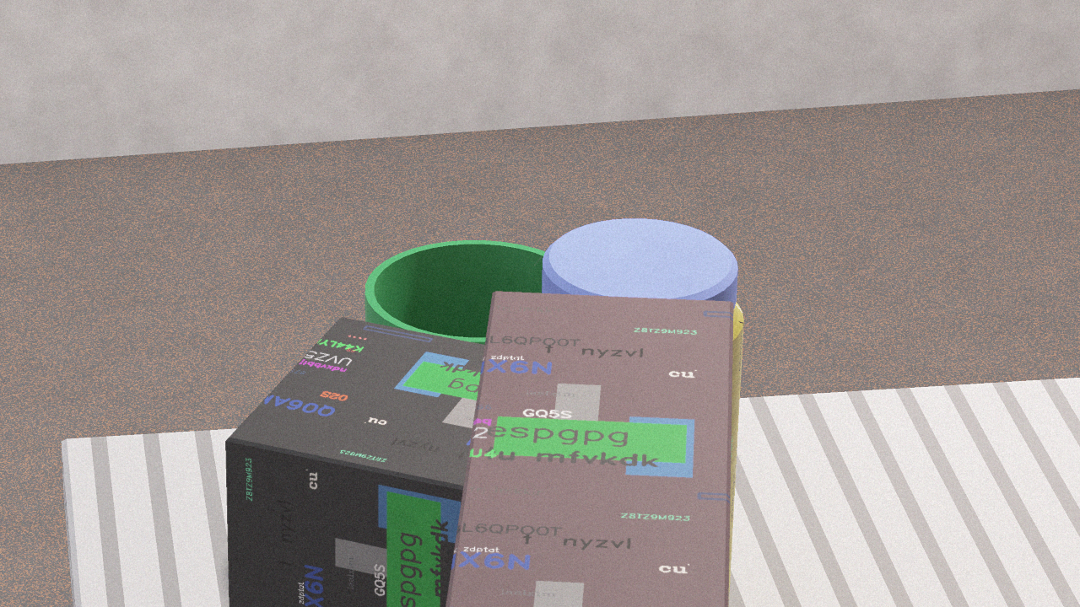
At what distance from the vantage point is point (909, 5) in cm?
362.2

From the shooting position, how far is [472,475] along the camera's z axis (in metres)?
0.713

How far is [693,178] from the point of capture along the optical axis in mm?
3496

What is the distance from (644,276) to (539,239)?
227.2 centimetres

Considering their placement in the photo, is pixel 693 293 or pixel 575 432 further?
pixel 693 293

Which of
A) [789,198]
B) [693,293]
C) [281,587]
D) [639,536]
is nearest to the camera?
[639,536]

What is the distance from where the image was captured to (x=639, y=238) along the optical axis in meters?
1.121

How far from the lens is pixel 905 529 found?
125.3 centimetres

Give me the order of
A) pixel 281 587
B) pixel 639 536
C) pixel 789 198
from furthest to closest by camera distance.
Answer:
pixel 789 198 > pixel 281 587 > pixel 639 536

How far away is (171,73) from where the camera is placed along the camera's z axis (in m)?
3.486

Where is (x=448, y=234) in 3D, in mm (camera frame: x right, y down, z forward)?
(-86, -65, 3373)

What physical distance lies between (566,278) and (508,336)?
1.085ft

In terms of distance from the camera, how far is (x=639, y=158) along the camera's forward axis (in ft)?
11.597

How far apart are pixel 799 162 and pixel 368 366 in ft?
8.742

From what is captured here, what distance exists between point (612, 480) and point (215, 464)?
587mm

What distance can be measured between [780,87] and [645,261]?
2.544 meters

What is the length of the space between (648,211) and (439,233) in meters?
0.207

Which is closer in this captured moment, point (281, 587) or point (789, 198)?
point (281, 587)

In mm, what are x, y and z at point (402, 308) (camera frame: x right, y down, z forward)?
(-48, 2, 1236)

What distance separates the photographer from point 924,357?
3172 mm

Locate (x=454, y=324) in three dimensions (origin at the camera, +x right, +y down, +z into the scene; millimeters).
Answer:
(-30, 7, 1251)

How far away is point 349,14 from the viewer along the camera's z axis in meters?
3.497
